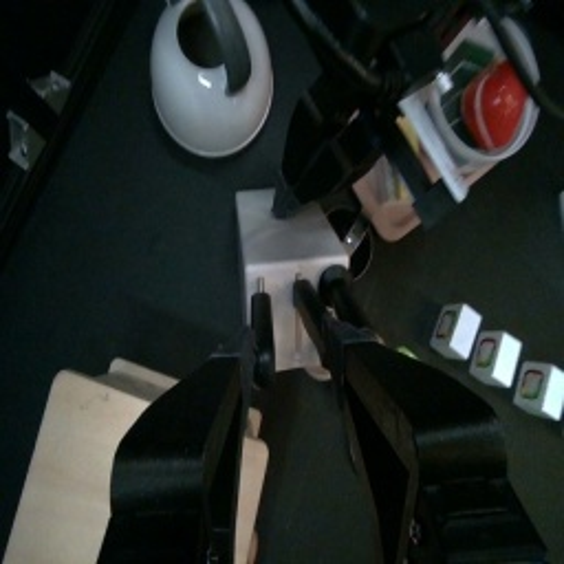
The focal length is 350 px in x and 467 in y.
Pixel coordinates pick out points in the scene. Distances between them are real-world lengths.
Point x=404, y=225 lies at a distance from point x=532, y=142 of about 18.2 centimeters.
The image puts point x=305, y=67 at a depth of 37.7 centimeters.
The camera sees point x=404, y=225 at a depth of 36.6 centimeters.
Along the camera's viewing axis, point x=532, y=142 is 39.8 centimeters out.
The estimated depth of point x=307, y=540 from the camera is 34.3 centimeters.
From the viewpoint of this photo, point x=199, y=331 is 34.9 centimeters away.
